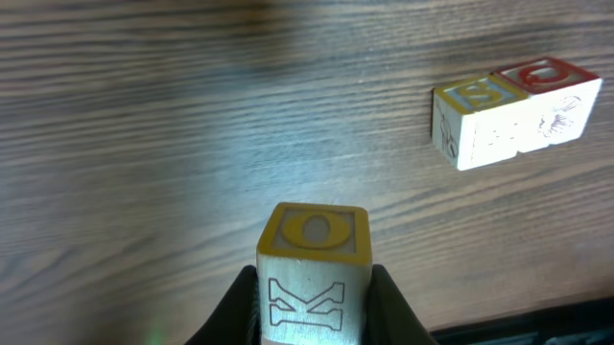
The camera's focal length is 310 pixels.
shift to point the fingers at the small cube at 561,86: right 4.2 inches / up 1.9 inches
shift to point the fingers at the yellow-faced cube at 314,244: right 0.1 inches / up 0.7 inches
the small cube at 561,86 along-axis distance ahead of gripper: 2.5 inches
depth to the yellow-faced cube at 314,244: 3.3 inches
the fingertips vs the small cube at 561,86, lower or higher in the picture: lower
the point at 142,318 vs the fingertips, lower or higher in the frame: lower
